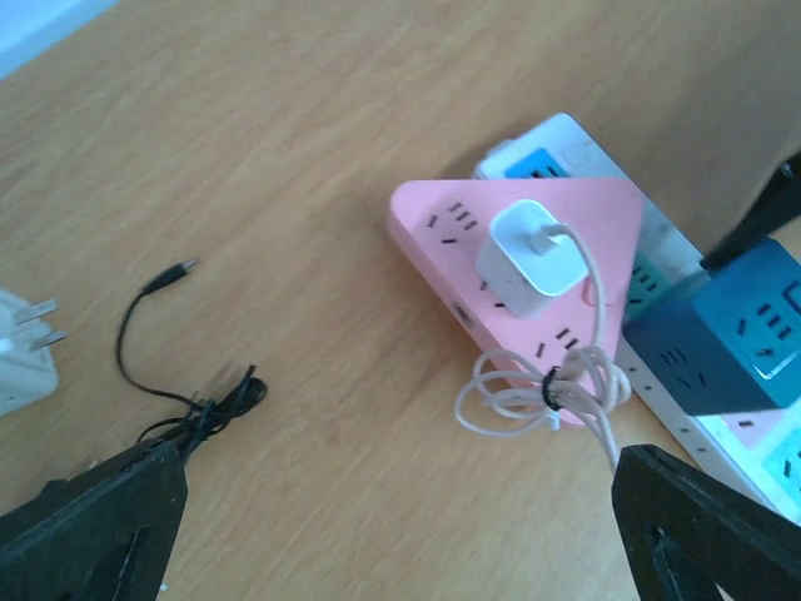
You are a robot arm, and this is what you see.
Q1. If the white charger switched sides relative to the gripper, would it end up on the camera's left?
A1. yes

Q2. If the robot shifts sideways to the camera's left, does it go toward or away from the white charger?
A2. away from

